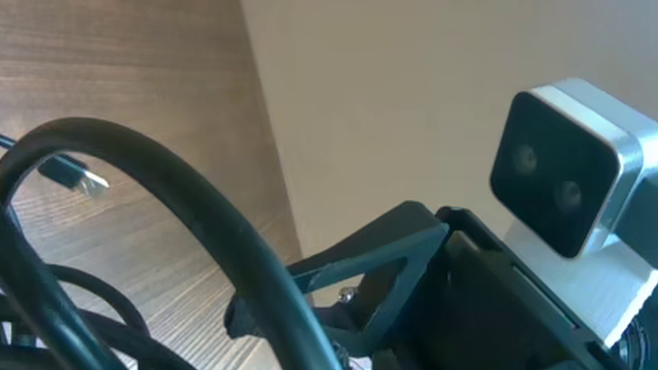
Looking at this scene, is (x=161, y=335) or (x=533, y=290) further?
(x=161, y=335)

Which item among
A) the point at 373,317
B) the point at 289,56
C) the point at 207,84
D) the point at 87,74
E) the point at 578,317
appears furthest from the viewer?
the point at 289,56

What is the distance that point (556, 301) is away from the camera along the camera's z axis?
0.162m

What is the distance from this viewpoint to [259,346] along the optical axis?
73.8 centimetres

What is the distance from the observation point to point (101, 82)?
1.753 ft

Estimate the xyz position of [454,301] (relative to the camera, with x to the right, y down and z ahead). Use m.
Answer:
(0.044, 0.041, 0.179)

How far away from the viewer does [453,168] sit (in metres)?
0.822

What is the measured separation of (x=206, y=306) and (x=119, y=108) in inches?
9.89

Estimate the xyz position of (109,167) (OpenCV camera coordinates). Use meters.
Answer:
(-0.214, -0.017, 0.524)

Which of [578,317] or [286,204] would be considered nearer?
[578,317]

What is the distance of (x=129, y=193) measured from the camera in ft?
1.792

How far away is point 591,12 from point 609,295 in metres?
0.681

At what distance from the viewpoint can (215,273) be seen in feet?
2.194

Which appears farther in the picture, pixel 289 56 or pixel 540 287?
pixel 289 56

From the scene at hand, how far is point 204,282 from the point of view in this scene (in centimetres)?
64.3

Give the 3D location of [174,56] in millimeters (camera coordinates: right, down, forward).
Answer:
(-190, -159, 657)

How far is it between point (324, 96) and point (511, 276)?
712 millimetres

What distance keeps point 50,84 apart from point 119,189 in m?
0.117

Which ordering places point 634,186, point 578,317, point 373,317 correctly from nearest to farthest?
1. point 634,186
2. point 578,317
3. point 373,317

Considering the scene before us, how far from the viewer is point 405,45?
0.796 m

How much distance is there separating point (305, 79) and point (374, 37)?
132 millimetres

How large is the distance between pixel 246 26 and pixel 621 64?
1.887 feet

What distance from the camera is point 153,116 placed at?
0.602 metres
